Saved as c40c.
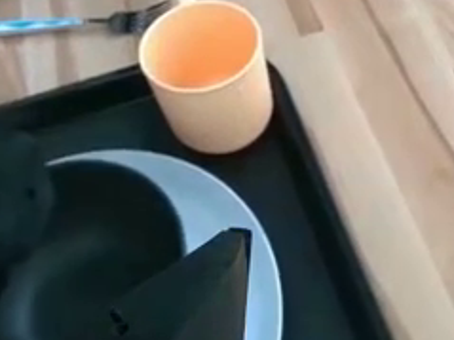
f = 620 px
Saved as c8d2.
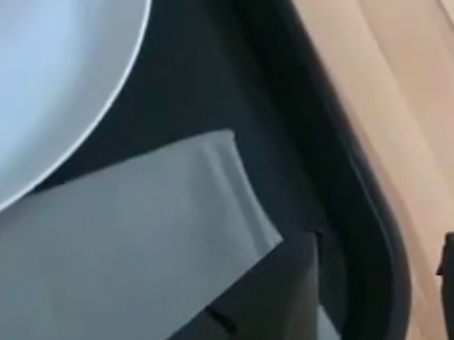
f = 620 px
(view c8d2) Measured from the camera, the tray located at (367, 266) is 10.8 in away.
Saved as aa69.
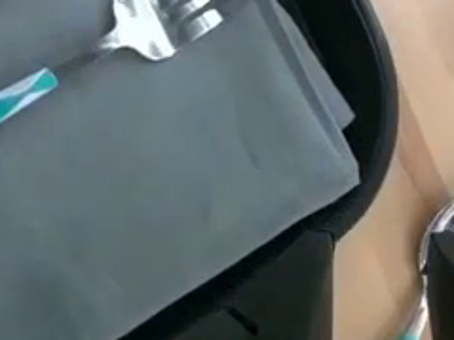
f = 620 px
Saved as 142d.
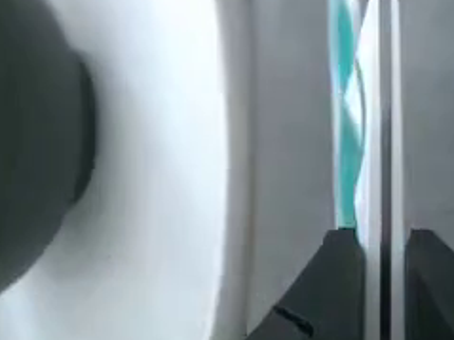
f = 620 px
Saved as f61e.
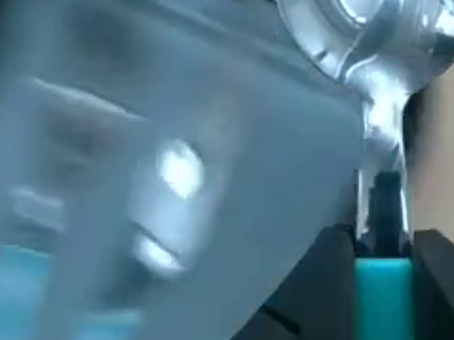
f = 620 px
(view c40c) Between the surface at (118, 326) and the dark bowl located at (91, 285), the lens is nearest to the surface at (118, 326).
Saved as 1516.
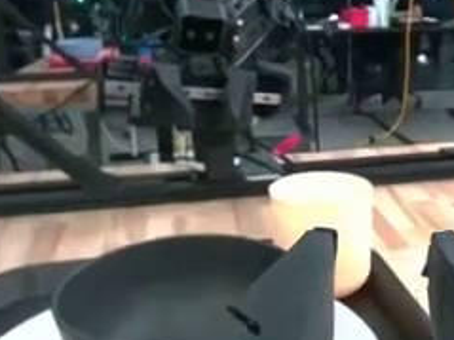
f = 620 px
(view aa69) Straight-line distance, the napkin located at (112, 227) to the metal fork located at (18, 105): 1.9 in.
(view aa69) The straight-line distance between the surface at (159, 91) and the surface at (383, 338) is 5.8 in.
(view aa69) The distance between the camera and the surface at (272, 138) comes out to 9.3 in.
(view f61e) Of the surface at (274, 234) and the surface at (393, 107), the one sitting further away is the surface at (274, 234).
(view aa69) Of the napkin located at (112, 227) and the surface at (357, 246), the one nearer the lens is the napkin located at (112, 227).
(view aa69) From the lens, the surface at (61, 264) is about 8.2 in away.
